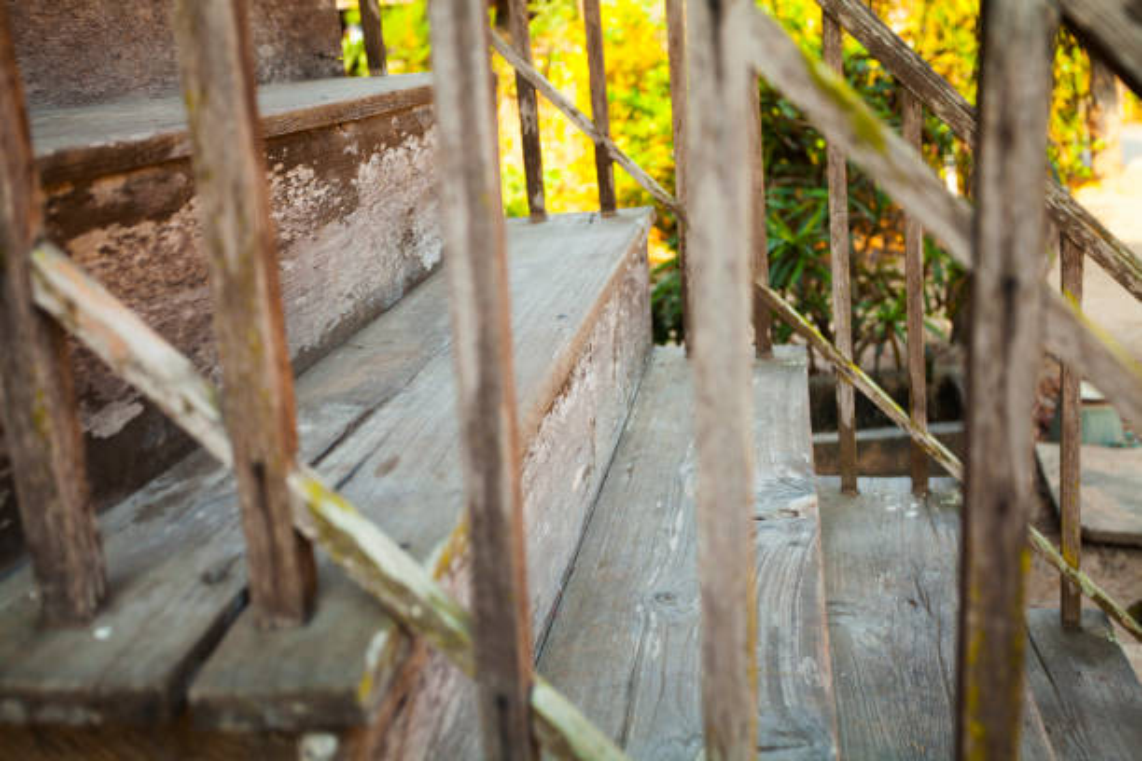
How big is the vertical railing post at [840, 273] along its longest side?
[A] 1.38 metres
[B] 0.82 metres
[C] 2.32 metres
[D] 3.88 metres
B
depth of the stair tread at [168, 122]
[A] 3.11 metres
[B] 1.86 metres
[C] 1.11 metres
[D] 0.66 metres
B
What's the camera depth reading for the weathered wooden plank at [433, 487]?
[A] 1.17 metres
[B] 1.72 metres
B
Range to the vertical railing post at [840, 273]?
[A] 2.64 metres
[B] 9.41 metres
[C] 1.40 metres
[D] 4.98 metres
A
